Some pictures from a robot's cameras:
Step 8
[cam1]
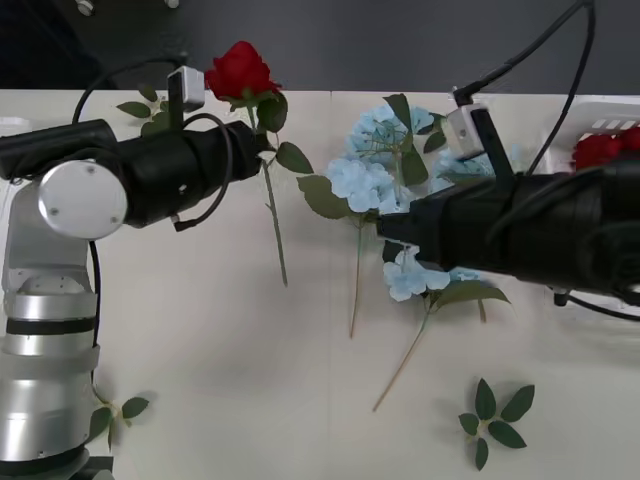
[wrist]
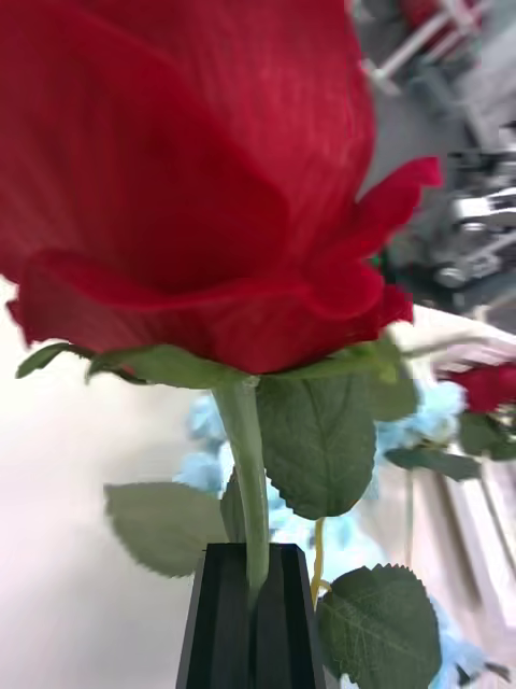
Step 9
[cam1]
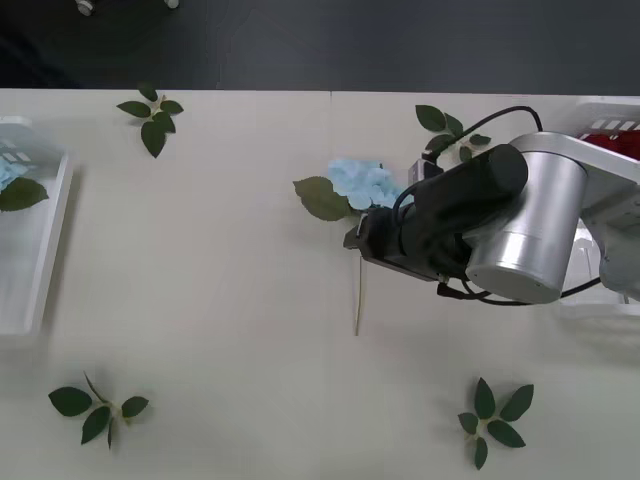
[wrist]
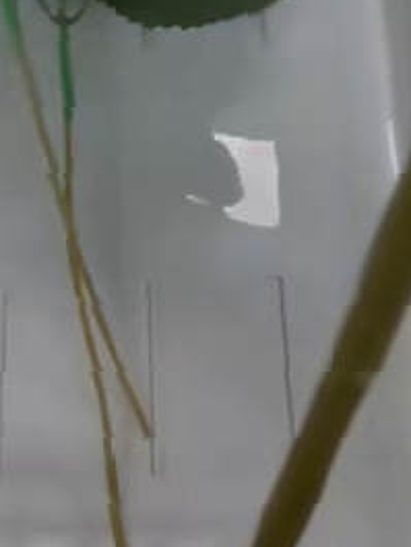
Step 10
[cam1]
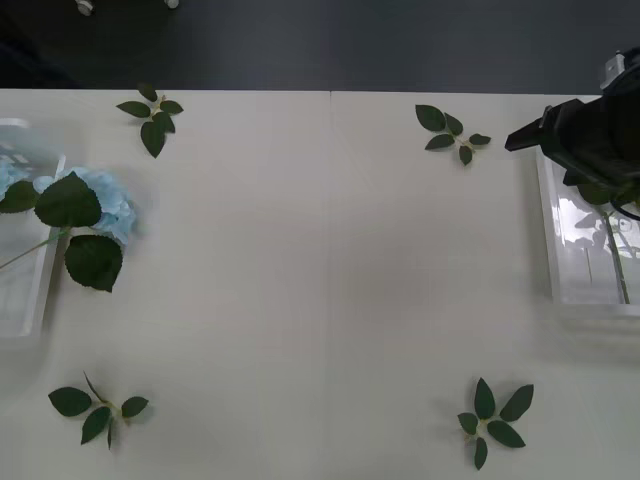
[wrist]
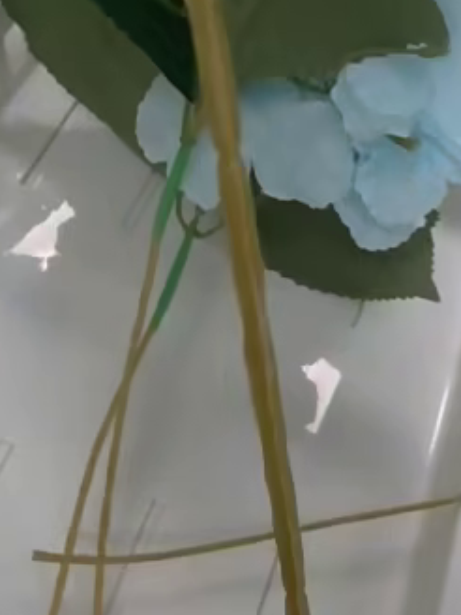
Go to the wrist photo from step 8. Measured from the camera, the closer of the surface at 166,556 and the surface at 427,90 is the surface at 166,556.
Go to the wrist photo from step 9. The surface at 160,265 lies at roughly 32.2 centimetres from the camera.
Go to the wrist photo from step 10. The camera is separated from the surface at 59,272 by 31.7 centimetres.
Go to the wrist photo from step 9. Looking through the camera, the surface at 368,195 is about 33.6 centimetres away.
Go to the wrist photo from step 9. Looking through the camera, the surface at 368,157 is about 34.1 centimetres away.
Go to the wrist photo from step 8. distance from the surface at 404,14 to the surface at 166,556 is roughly 554.1 centimetres
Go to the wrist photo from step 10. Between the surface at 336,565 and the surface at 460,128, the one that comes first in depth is the surface at 460,128.
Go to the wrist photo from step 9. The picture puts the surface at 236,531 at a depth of 29.2 centimetres.
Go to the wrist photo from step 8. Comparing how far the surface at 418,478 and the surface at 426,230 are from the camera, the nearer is the surface at 418,478.
